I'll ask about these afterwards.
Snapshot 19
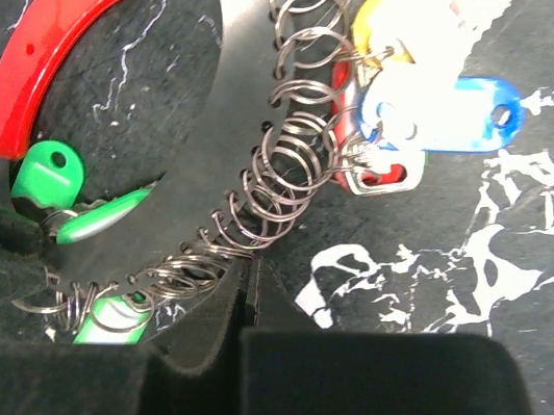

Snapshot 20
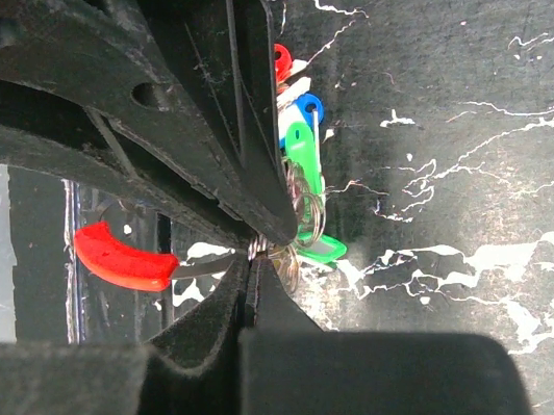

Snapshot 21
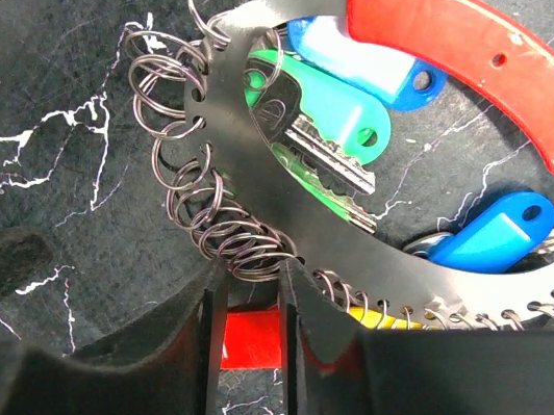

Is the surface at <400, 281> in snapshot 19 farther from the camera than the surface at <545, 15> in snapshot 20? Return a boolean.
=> false
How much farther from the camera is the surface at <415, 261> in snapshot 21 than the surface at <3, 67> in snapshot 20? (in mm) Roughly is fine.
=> 66 millimeters
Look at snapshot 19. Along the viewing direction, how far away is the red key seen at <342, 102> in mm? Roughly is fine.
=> 137 millimeters
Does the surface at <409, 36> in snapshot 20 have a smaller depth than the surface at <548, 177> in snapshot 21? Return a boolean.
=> false
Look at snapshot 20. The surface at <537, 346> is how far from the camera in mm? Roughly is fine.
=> 210 millimeters
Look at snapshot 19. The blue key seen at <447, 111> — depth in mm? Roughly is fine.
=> 133 millimeters
